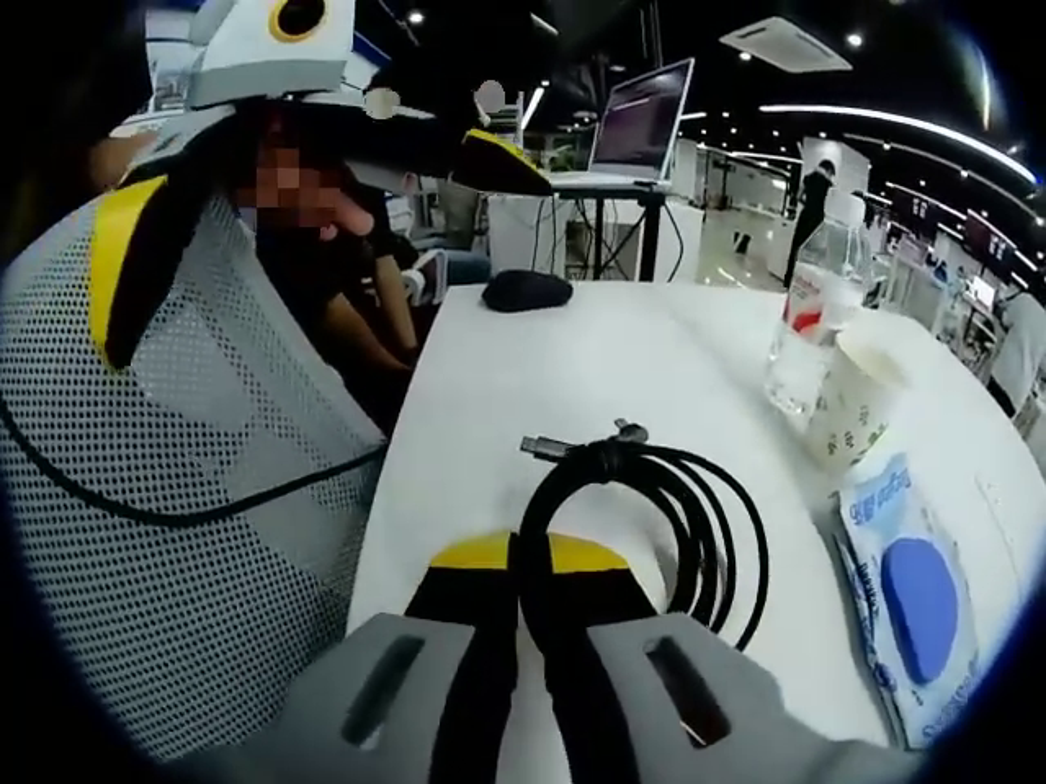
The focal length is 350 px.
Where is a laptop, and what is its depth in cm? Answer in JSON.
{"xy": [638, 129], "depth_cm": 49.3}
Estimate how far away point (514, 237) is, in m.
1.570
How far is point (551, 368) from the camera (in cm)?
27.4
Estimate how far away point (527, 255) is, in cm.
161.0
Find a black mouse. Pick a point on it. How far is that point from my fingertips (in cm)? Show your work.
Where the fingertips would meet: at (558, 527), depth ≈ 12.8 cm
Black mouse: at (514, 289), depth ≈ 36.3 cm
Ahead = object depth - fingertip depth = 36.3 - 12.8 = 23.5 cm
Right of the fingertips ≈ -2.9 cm
Down from the fingertips ≈ -16.0 cm
Total distance = √(ahead² + right² + down²) = √(23.5² + (-2.9)² + (-16.0)²) = 28.6 cm
